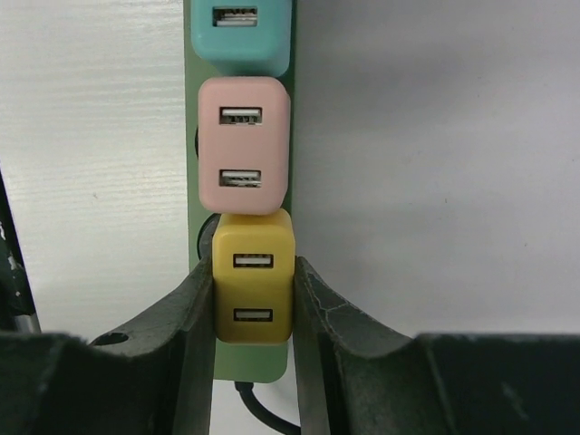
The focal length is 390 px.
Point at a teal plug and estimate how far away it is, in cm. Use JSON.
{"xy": [239, 27], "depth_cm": 10.3}
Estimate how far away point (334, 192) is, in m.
0.20
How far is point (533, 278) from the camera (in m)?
0.21
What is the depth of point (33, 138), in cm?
20.7
